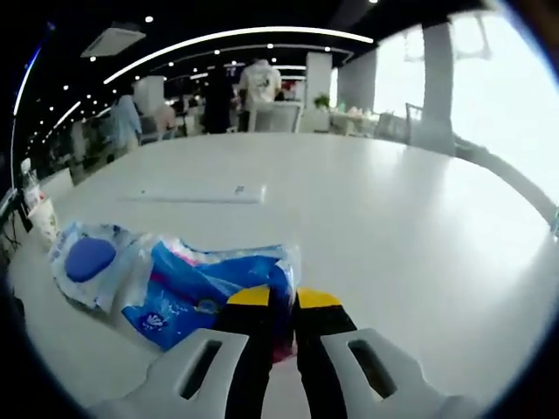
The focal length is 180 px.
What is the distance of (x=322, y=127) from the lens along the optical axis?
4.10m

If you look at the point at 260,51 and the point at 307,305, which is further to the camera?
the point at 260,51

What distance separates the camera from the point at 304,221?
0.707 ft

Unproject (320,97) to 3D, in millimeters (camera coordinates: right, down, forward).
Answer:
(676, -1944, 2859)

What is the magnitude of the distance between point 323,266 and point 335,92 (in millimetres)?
6231

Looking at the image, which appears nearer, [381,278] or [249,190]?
[381,278]

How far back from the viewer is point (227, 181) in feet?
1.02

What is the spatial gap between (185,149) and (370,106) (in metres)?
4.25

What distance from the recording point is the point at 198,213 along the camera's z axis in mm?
226

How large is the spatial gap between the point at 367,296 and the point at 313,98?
5458 mm

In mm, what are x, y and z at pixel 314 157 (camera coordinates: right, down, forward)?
(75, -118, 438)

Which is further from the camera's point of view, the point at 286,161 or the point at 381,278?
the point at 286,161

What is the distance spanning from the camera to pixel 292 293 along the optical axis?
0.09m

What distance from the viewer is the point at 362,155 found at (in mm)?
478

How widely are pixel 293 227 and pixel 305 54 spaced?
19.465 ft

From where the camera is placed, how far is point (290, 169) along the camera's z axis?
36.0cm

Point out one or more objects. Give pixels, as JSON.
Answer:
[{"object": "blue tissue pack", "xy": [205, 279]}]

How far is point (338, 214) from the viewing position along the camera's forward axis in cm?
22.7
